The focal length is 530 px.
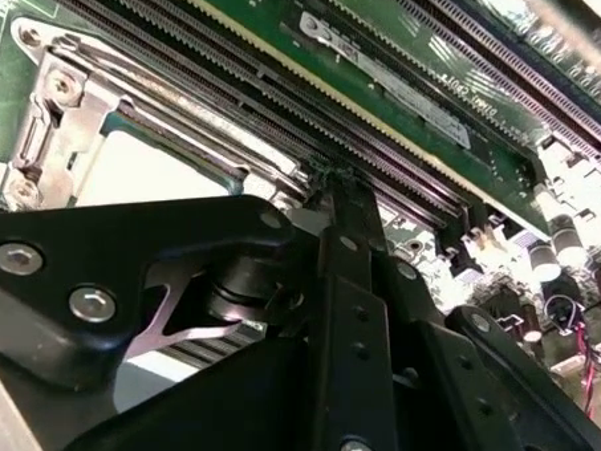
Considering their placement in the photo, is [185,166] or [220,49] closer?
[220,49]

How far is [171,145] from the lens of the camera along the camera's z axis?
151mm

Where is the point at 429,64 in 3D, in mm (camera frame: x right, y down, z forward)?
(32, -40, 131)

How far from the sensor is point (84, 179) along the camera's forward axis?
0.528 ft

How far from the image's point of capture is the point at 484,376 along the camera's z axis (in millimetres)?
90

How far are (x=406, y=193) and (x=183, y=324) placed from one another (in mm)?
81

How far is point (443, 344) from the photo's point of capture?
3.72 inches

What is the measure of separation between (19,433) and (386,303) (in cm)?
7.3

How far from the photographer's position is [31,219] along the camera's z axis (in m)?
0.082

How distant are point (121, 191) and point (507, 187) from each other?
4.36 inches

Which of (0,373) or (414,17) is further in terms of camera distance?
(414,17)

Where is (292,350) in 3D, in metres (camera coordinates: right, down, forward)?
(-0.001, 0.021, 0.086)

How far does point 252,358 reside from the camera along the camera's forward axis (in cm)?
8.2

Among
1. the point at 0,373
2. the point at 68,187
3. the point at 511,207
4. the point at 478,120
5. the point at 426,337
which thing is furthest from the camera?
the point at 68,187

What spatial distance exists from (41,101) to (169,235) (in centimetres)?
7.8

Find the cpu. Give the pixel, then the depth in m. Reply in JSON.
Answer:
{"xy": [137, 166], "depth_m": 0.154}

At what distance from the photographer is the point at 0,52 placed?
143mm

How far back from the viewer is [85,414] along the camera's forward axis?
0.232 ft
